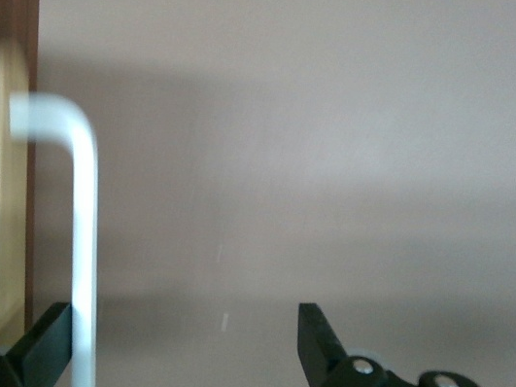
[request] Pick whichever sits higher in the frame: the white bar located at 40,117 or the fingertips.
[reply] The white bar located at 40,117 is higher in the frame.
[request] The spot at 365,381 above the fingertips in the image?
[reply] No.
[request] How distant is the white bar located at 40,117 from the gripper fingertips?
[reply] Around 10.5 centimetres to the white bar located at 40,117.
